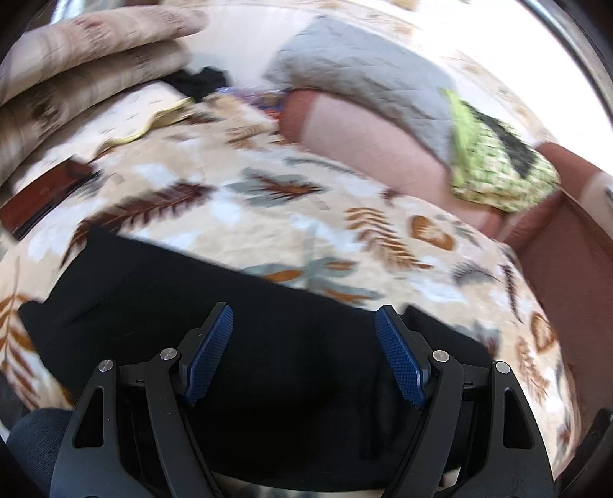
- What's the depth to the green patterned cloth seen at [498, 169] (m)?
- 0.452 metres
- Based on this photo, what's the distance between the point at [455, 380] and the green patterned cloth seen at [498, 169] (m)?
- 0.680 metres
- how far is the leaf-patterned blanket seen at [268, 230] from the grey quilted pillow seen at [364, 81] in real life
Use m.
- 0.524 metres
